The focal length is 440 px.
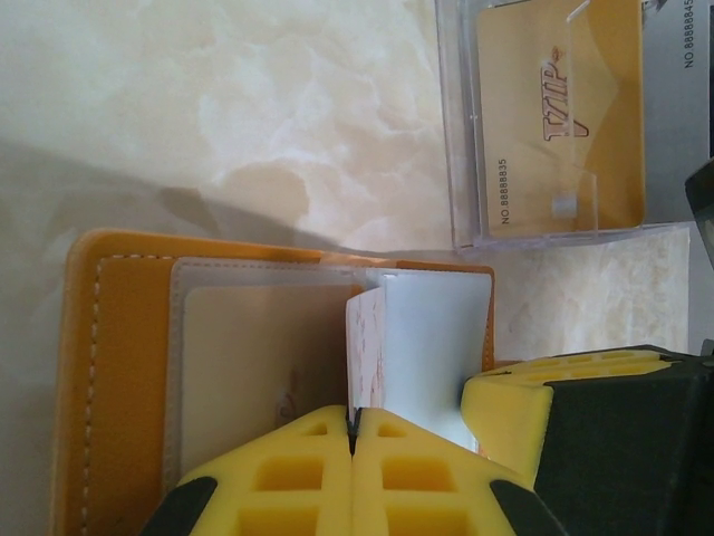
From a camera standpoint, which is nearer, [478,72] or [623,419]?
[623,419]

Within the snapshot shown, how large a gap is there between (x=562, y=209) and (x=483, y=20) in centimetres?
7.8

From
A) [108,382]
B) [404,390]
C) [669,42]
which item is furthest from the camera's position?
[669,42]

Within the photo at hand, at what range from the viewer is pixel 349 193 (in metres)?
0.13

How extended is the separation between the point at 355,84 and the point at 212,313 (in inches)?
3.28

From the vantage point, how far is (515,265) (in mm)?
206

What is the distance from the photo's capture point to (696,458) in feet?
0.36

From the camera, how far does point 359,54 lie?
0.13 m

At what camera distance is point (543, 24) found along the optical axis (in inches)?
6.27

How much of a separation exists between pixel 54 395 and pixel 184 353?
24mm

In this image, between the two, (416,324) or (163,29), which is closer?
(163,29)

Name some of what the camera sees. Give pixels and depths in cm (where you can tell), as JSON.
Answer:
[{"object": "clear plastic box", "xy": [457, 168]}, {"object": "orange-yellow credit card", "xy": [558, 111], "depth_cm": 16.1}]

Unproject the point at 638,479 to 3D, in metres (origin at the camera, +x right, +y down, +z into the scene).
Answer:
(0.075, 0.054, 0.112)

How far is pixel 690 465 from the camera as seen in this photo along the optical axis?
10.9cm

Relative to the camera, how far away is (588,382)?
119 mm

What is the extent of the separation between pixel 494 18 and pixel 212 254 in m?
0.14

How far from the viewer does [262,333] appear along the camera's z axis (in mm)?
100

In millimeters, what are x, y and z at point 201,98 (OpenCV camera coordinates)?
(-34, -39, 99)
